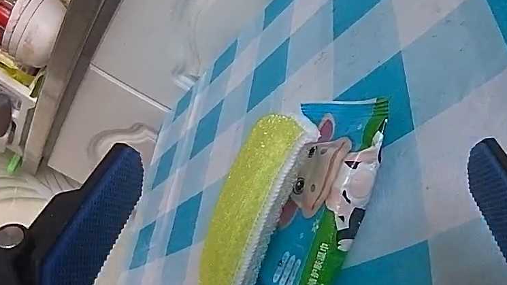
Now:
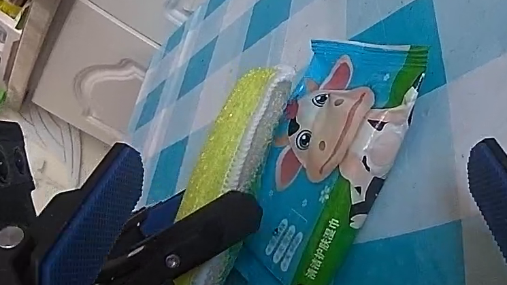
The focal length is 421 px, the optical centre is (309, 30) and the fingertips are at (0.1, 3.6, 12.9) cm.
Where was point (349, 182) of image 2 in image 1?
[334, 213]
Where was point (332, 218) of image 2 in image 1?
[322, 242]
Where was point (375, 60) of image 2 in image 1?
[351, 114]
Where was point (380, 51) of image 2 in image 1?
[355, 106]
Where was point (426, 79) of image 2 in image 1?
[390, 124]
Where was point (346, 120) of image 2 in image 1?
[329, 164]
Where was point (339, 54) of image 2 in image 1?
[323, 112]
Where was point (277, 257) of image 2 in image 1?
[282, 283]
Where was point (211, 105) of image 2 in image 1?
[220, 162]
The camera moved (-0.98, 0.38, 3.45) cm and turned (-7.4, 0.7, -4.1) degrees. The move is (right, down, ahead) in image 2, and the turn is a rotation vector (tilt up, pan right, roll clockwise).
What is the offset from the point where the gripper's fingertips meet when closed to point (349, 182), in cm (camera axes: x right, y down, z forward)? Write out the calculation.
Match in image 1: (334, 213)
Lens distortion: significant, but it mostly cancels in the depth
With the camera's turn undone = (334, 213) rotated by (7.4, -0.7, 4.1) degrees = (317, 152)
Disparity in x = 317 − 349 = -32 px
Pixels from centre = 317 − 309 = 8 px
Depth = (focal length × move right − pixels from centre × move ahead) / disparity = (421 × (-0.98) − 8 × 3.45) / (-32) = (-412.58 − 27.6) / (-32) = -440.18 / (-32) = 13.8 cm
Right of the camera ≈ 1.4 cm
Down from the camera ≈ 5.2 cm
Offset = (right, down, depth) − fingertips = (1.4, 5.2, 13.8) − (0.1, 3.6, 12.9) = (1.3, 1.6, 0.9) cm
Would the fingertips close on that exact spot? maybe
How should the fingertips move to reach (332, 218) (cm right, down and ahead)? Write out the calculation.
Match in image 1: (322, 242)
Lens distortion: too large to triangulate
Estimated depth ≈ 13.9 cm
Right of the camera ≈ 0.8 cm
Down from the camera ≈ 6.7 cm
Offset = (right, down, depth) − fingertips = (0.8, 6.7, 13.9) − (0.1, 3.6, 12.9) = (0.7, 3.1, 1.0) cm
Would the fingertips close on that exact spot? no
